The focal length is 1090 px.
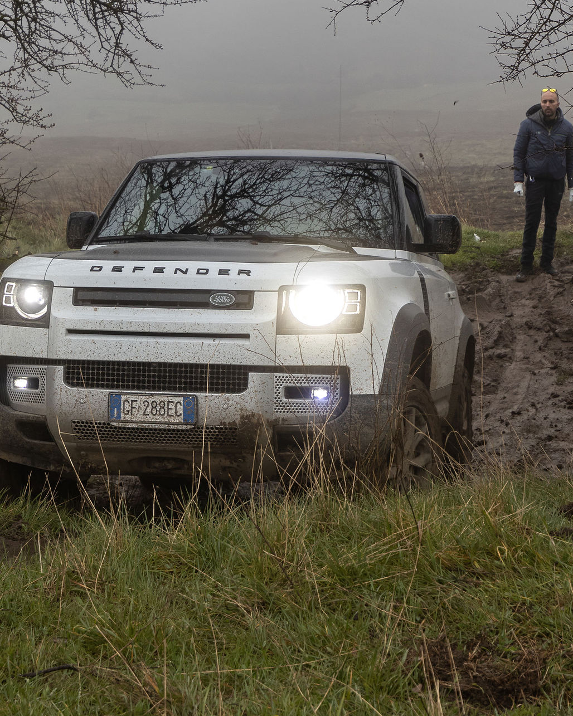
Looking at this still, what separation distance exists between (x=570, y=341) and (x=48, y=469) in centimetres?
772

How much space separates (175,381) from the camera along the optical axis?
202 inches

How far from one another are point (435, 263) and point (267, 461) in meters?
2.85

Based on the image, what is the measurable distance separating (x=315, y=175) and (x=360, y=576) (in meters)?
3.10

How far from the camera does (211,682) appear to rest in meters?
3.24

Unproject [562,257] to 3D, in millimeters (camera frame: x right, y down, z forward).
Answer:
(4333, -1603, 17394)

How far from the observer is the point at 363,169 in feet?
21.8

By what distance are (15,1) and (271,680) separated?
7893 mm

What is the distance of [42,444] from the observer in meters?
5.36

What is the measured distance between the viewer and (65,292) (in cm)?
527

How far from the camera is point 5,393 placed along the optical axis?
5.36m

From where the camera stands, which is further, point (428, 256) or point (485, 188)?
point (485, 188)

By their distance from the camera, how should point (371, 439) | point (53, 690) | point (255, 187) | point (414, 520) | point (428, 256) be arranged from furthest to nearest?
point (428, 256)
point (255, 187)
point (371, 439)
point (414, 520)
point (53, 690)

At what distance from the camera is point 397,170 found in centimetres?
679

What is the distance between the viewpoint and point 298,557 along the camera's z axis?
407 centimetres

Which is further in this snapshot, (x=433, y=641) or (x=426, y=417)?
(x=426, y=417)

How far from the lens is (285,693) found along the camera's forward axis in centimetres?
313

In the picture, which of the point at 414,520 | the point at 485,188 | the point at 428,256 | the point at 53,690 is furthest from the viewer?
the point at 485,188

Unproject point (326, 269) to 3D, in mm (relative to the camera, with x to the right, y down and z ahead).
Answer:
(186, -421, 5137)

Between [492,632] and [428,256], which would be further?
[428,256]

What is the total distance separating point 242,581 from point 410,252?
2.91 metres

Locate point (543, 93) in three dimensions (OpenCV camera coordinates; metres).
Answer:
(3.59, -3.71, 15.21)

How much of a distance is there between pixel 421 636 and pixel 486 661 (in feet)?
0.78
